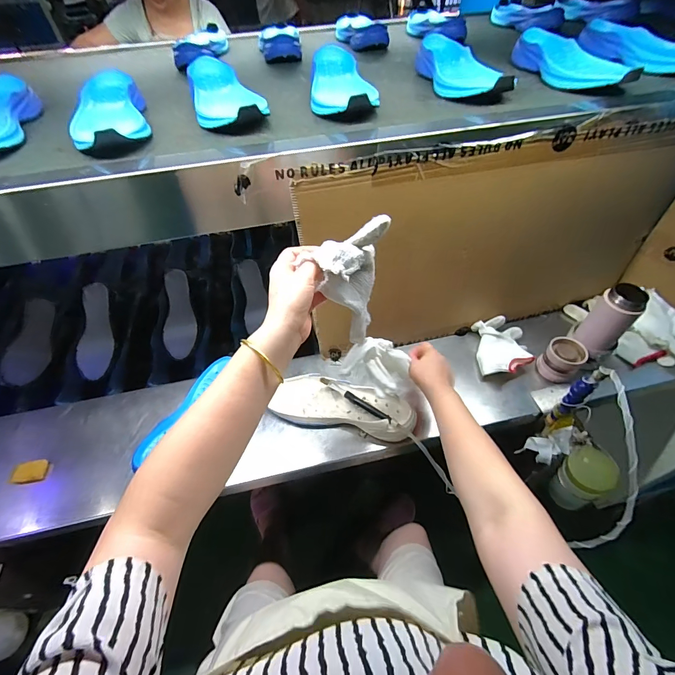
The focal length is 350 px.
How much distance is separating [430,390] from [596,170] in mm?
436

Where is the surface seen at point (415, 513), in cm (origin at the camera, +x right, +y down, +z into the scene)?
(27.3, 61.5, 122.0)

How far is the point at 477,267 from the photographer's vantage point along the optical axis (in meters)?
0.63

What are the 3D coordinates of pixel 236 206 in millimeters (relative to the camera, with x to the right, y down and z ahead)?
(-242, -313, 837)

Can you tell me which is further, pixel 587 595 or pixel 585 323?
pixel 585 323

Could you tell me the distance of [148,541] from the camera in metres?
0.26

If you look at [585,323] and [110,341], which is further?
[110,341]

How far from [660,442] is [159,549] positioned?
112.6cm

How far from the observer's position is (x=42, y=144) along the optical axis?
0.51 metres

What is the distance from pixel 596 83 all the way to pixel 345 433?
0.69 m

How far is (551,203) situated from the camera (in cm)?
58.1

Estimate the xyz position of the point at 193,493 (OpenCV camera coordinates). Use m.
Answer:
(-0.122, 0.132, 0.296)

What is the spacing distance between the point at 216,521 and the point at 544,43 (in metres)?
1.49

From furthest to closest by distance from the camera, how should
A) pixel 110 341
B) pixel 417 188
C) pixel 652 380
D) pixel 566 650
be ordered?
pixel 110 341
pixel 652 380
pixel 417 188
pixel 566 650

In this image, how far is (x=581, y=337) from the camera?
2.213 feet

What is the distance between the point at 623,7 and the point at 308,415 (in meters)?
1.21

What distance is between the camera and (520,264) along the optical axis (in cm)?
66.3

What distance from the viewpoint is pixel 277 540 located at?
3.750 feet

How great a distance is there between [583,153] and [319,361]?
0.57 m

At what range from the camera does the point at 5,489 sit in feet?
2.04

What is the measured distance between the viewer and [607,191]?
58.6cm

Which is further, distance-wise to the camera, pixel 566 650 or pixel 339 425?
pixel 339 425

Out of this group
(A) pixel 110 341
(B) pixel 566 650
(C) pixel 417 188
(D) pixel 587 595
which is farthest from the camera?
(A) pixel 110 341
